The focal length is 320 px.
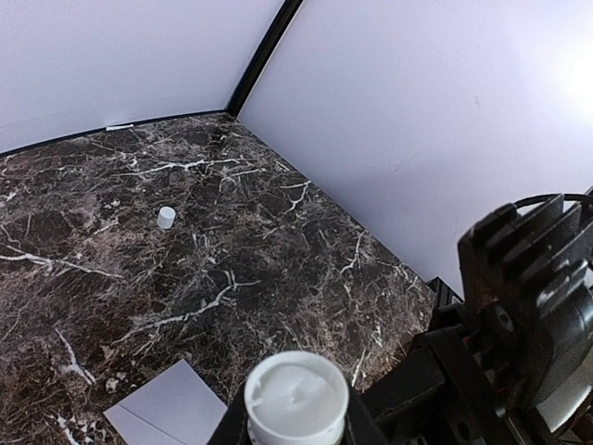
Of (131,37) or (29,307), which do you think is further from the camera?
(131,37)

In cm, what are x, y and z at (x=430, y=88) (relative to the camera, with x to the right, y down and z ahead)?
(31.5, -30.1, 61.8)

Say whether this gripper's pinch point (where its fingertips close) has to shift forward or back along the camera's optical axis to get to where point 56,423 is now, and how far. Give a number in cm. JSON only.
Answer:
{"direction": "forward", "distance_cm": 10.1}

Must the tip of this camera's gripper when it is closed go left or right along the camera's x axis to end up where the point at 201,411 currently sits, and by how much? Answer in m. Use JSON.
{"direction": "left", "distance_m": 0.092}

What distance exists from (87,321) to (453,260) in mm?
768

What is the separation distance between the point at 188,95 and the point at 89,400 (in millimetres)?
659

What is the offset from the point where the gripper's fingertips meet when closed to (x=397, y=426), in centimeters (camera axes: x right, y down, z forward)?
(3.9, 2.4, 0.8)

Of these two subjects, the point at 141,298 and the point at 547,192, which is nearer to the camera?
the point at 141,298

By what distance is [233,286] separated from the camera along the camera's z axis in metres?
0.426

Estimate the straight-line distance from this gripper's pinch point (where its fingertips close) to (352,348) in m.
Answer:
0.396

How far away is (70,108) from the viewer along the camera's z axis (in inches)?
17.27

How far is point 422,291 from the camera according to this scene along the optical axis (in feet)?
2.212

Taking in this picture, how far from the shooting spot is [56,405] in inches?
8.08

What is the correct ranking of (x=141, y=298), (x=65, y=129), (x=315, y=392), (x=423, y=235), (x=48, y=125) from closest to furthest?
1. (x=315, y=392)
2. (x=141, y=298)
3. (x=48, y=125)
4. (x=65, y=129)
5. (x=423, y=235)

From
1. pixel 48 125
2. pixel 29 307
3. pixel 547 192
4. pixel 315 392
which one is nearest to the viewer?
pixel 315 392

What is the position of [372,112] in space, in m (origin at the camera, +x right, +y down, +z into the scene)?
(0.196, -0.262, 0.704)

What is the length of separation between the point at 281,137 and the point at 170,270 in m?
0.557

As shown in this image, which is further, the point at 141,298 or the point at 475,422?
the point at 141,298

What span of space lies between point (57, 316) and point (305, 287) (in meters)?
0.355

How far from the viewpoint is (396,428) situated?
3.96 inches

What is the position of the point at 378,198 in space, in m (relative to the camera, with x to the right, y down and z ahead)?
(0.223, -0.062, 0.770)

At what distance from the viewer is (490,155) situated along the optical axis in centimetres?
60.0

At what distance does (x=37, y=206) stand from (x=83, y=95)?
231 millimetres

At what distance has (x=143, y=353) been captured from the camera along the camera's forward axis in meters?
0.294

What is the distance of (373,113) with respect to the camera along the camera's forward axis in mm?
702

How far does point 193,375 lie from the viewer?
1.000ft

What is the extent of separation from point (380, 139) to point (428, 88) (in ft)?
0.556
